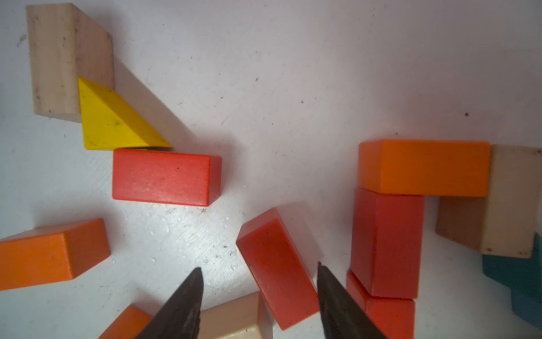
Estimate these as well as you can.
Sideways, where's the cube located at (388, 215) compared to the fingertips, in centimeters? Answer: 7.2 centimeters to the right, roughly.
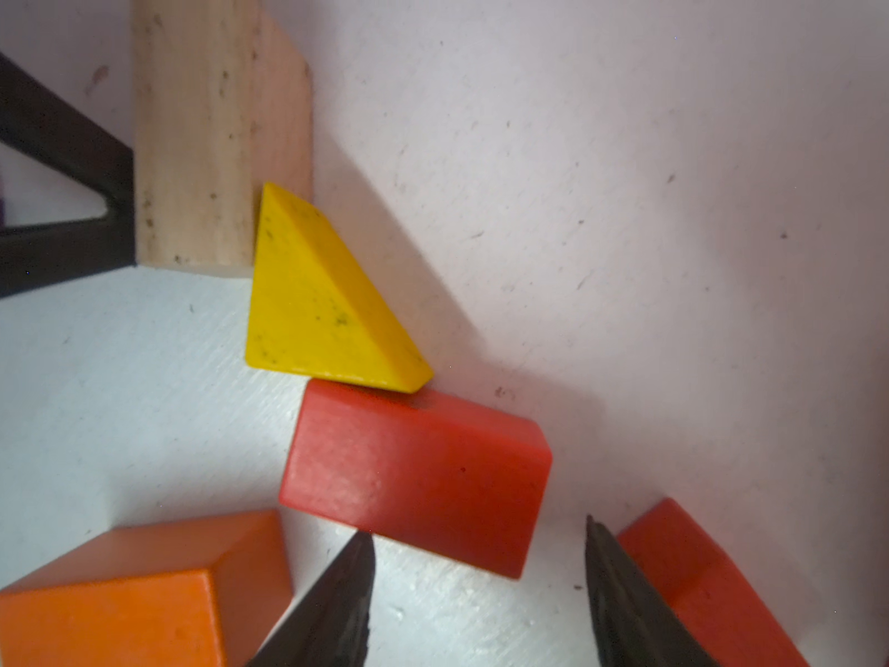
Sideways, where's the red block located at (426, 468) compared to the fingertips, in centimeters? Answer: 1.5 centimeters to the left, roughly.
